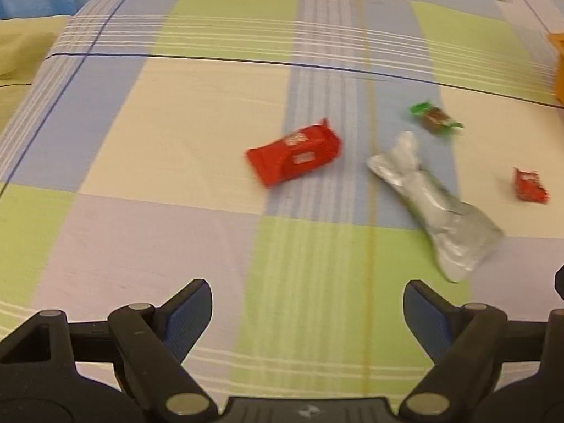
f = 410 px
> Suppose a caption reads 'the long silver foil pouch appears on the right side of the red rectangular wrapper'. Is the caption correct?
1) no
2) yes
2)
> Reading the scene right to left like a line of text, which comes first, the long silver foil pouch or the red rectangular wrapper?
1) the red rectangular wrapper
2) the long silver foil pouch
2)
> Using the usual image convention with the origin at the top-left corner, which has a smaller row index: the long silver foil pouch or the small green candy seen at (435, 115)?
1) the long silver foil pouch
2) the small green candy
2)
